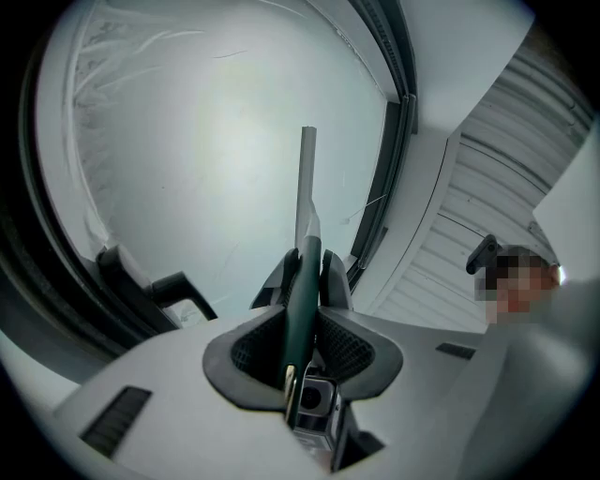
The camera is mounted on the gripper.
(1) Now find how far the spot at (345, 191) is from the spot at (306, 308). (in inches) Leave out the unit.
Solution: 16.7
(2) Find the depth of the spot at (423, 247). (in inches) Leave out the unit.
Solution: 49.8
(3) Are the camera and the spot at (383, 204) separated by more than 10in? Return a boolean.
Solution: true
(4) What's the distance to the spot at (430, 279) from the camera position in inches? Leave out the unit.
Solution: 50.9
